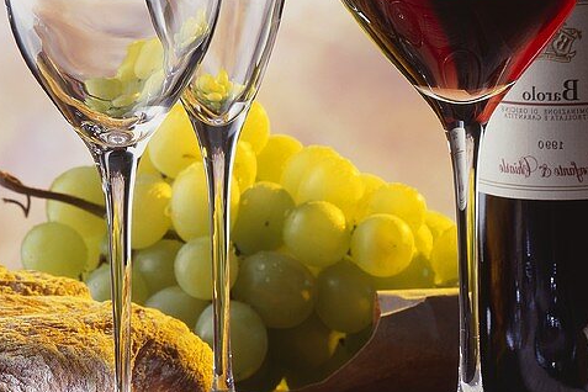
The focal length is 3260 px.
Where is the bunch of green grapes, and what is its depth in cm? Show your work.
Position in the image: (274, 238)
Edge pixels: (38, 226), (453, 270)
Size in pixels = sqrt((453 - 38)**2 + (270 - 226)**2) = 417 px
Actual size ~ 15.8 cm
Distance = focal length * actual size / size in pixels = 3260 * 15.8 / 417 = 123.5 cm
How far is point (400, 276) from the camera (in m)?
1.25
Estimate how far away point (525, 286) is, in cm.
110.0
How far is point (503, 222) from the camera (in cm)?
110.1
